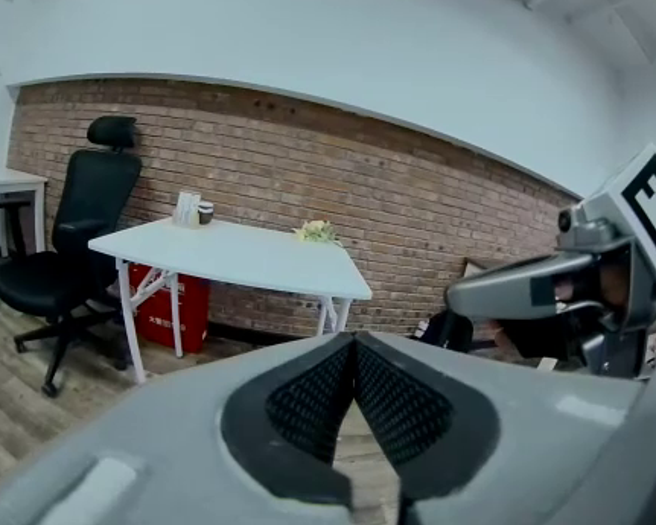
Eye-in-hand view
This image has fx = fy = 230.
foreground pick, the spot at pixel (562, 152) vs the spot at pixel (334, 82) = spot at pixel (334, 82)
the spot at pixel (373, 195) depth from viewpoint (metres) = 1.2
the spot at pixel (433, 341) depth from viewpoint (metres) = 1.3
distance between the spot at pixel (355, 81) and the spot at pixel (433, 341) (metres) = 1.5
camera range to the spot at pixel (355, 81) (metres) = 0.9
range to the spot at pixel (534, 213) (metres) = 1.3
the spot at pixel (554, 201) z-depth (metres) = 1.3
